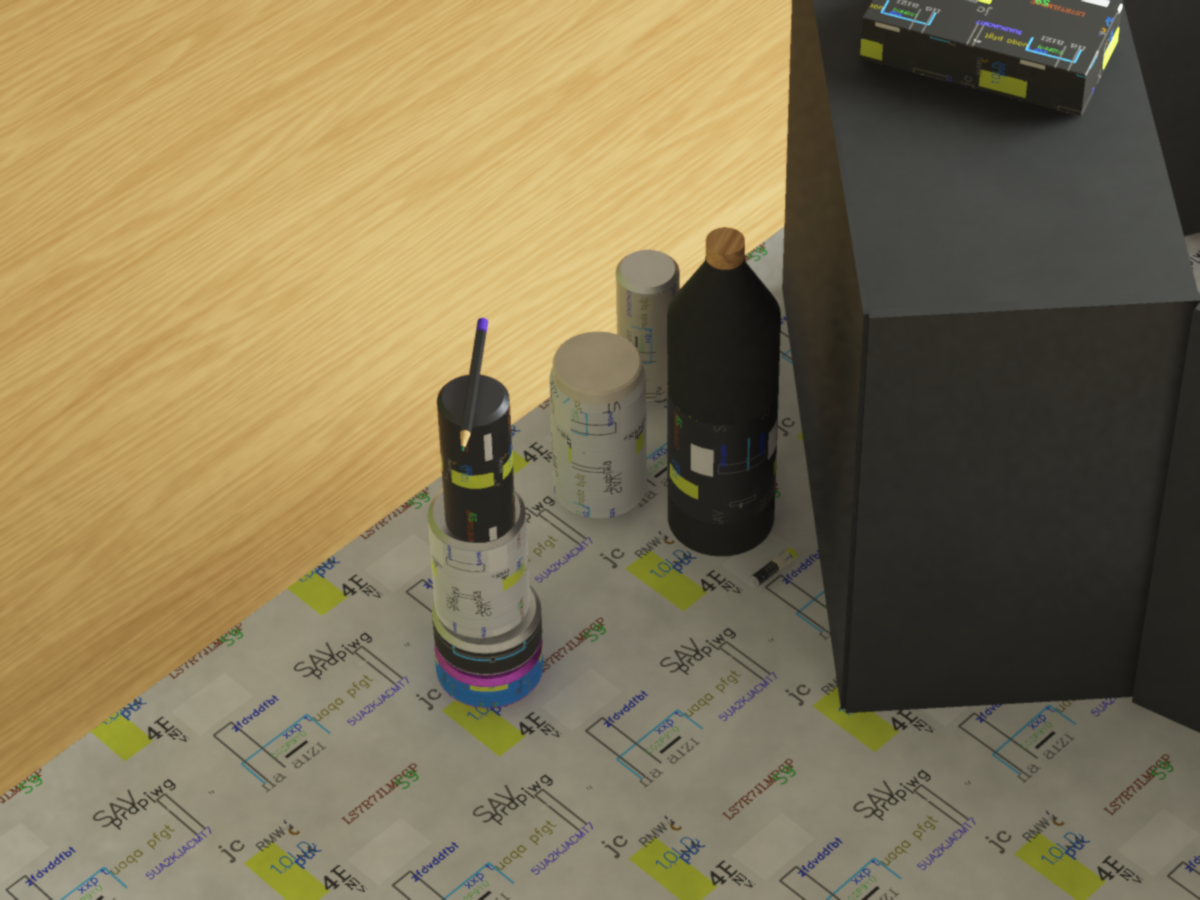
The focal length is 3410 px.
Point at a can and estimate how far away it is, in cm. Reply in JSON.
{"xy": [479, 463], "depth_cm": 247.8}
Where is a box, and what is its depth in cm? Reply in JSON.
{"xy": [999, 45], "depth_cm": 247.9}
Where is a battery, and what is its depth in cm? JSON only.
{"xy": [773, 566], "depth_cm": 275.2}
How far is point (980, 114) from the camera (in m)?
2.49
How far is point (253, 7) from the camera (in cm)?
458.3
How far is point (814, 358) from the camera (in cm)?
272.1
